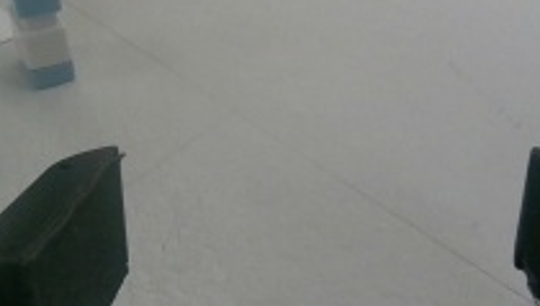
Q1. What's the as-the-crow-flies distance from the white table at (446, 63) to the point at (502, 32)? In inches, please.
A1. 1.6

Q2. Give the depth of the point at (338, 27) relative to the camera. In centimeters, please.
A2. 25.2

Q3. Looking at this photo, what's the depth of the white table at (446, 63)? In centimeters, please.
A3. 23.7

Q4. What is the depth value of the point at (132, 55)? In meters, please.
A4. 0.229

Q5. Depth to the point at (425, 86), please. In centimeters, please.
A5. 22.5

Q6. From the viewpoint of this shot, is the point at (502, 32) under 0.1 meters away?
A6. No.

